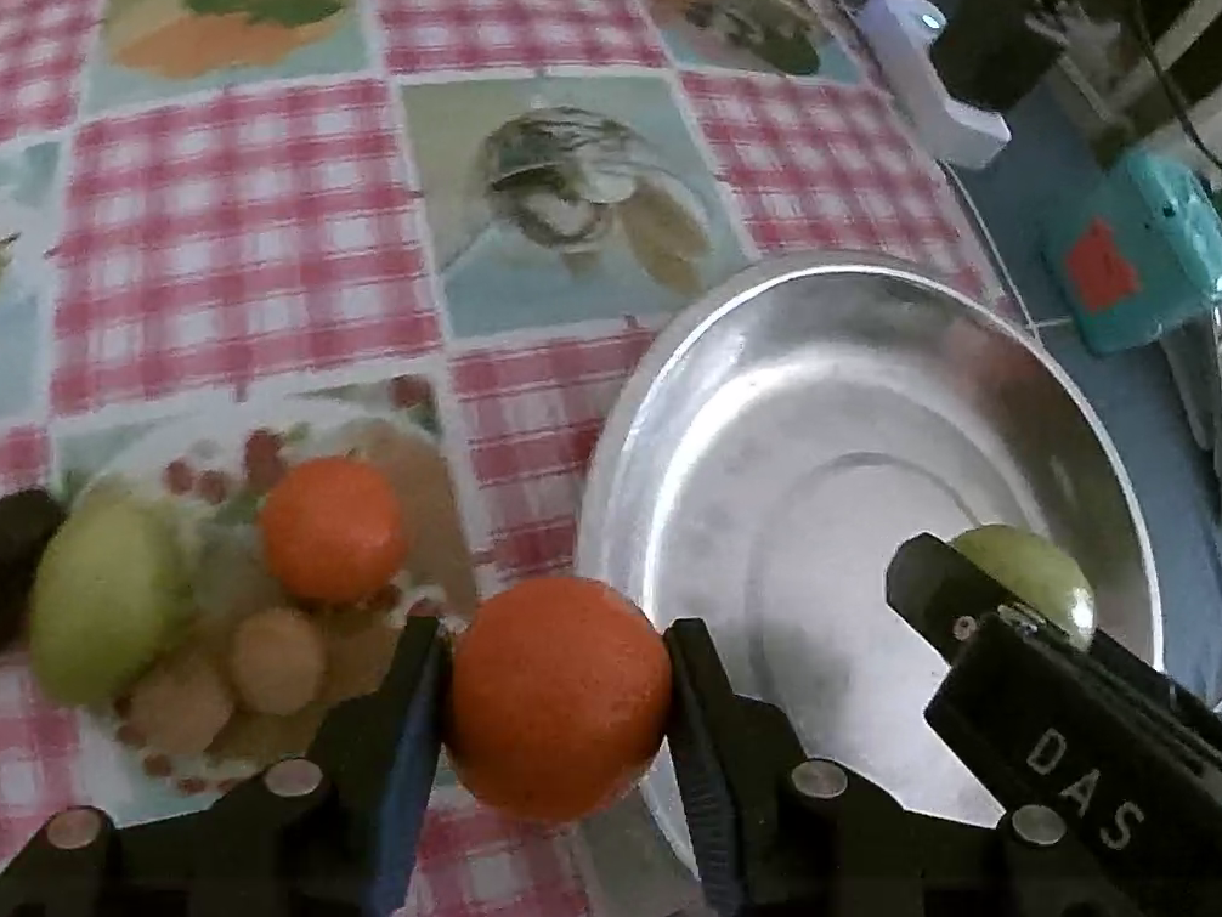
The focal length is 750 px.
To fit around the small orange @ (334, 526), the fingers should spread 3 centimeters.
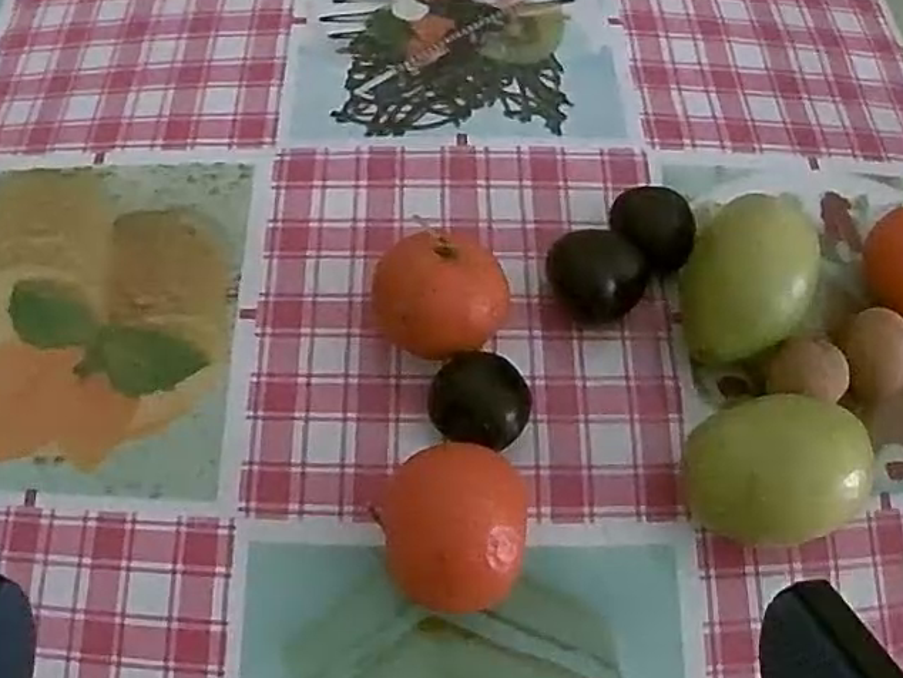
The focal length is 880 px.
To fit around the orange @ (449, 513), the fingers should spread 3 centimeters.
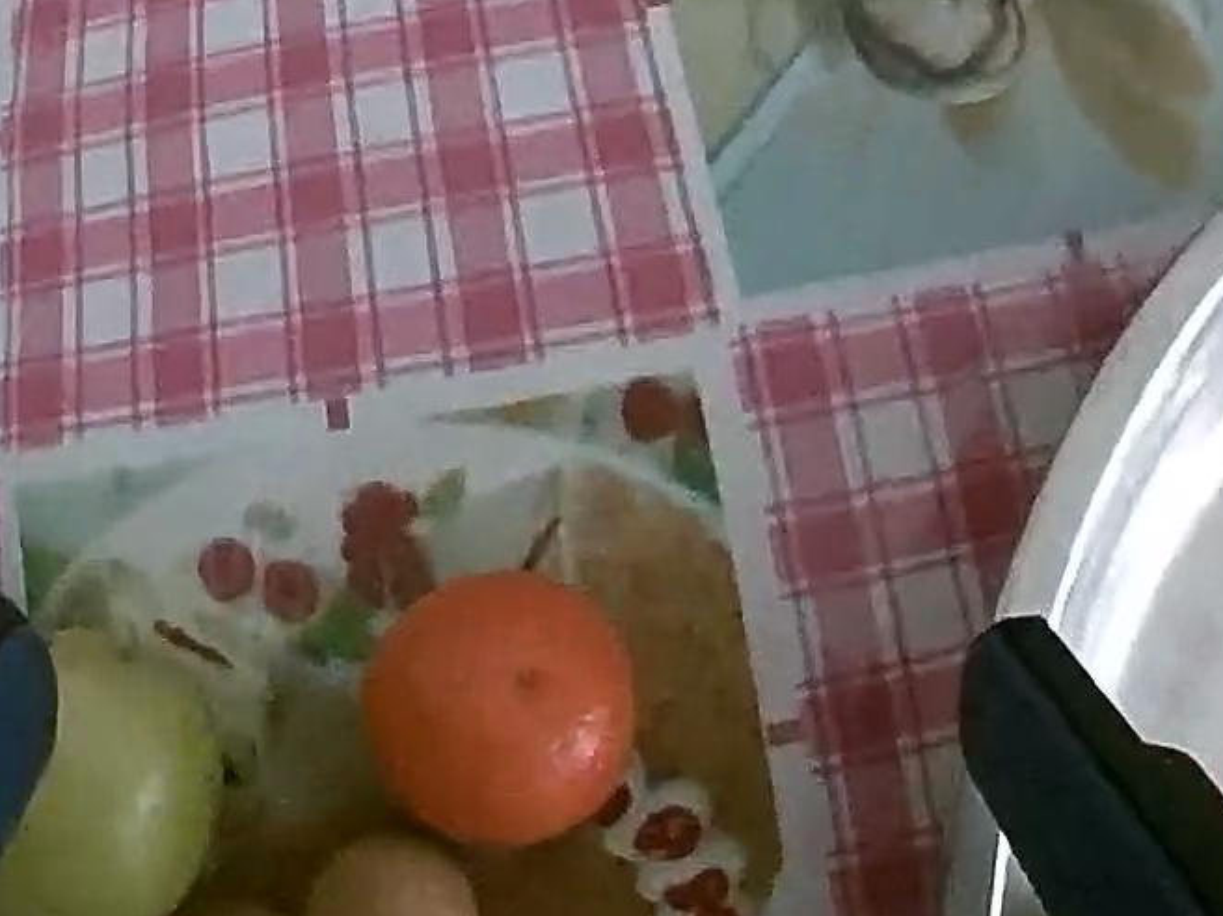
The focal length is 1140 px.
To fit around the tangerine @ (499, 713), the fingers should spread 3 centimeters.
